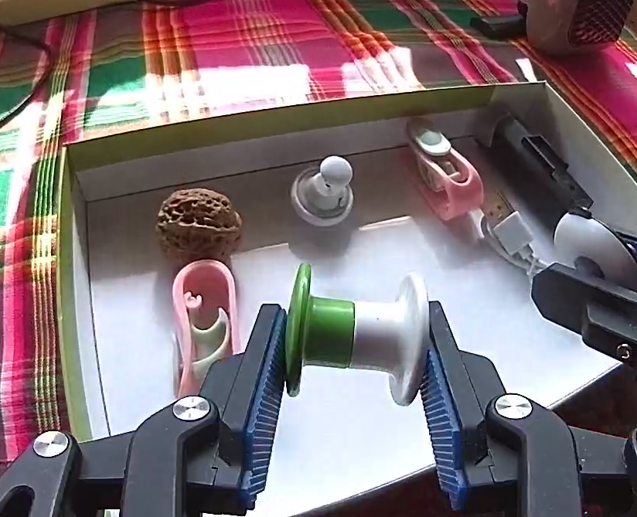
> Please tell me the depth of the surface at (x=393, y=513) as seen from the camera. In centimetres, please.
13.9 centimetres
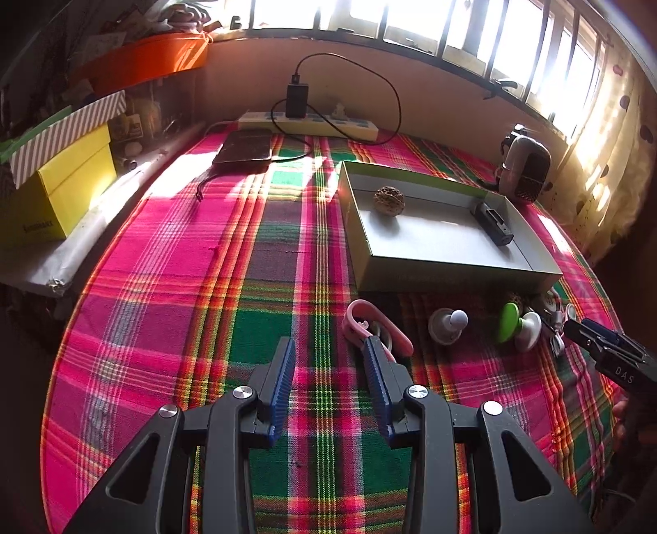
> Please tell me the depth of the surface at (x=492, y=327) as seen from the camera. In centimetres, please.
17.8 centimetres
